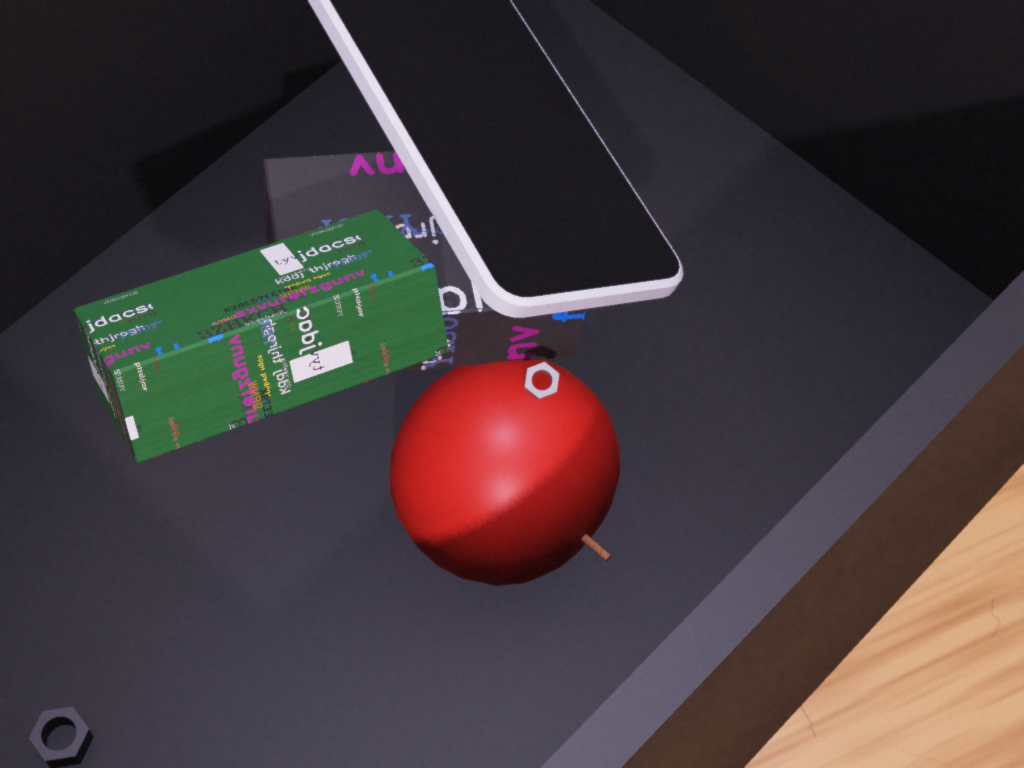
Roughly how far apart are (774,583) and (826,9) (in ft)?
0.842

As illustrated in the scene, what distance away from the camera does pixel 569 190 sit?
0.582 m

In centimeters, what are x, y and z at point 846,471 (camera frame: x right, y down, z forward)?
(8.0, 2.1, 45.6)

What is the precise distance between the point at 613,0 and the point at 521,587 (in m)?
0.237

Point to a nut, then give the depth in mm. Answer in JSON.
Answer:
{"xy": [52, 723], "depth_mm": 594}

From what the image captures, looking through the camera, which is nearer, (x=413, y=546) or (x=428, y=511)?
(x=428, y=511)

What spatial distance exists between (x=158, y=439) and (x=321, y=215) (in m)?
0.106

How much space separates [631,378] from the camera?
657 millimetres

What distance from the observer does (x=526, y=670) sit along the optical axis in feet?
1.994

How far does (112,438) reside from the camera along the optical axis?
0.646m

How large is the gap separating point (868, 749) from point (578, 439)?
13.8cm

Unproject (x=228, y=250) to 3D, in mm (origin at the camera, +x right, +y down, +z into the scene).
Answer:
(-101, -48, 681)

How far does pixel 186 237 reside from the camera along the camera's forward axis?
0.684 m

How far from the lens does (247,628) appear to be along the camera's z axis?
2.015ft

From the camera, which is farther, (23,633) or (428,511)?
(23,633)

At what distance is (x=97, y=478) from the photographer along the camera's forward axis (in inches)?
25.16

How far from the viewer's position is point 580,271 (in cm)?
56.0

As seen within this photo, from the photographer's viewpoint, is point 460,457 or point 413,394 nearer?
point 460,457
